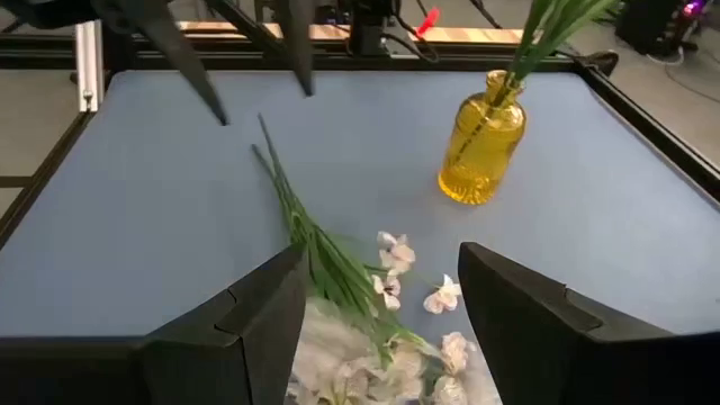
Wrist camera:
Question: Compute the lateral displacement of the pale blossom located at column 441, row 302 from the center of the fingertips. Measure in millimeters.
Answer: 57 mm to the right

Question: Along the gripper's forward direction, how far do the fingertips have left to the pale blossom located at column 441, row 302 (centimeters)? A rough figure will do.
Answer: ~15 cm

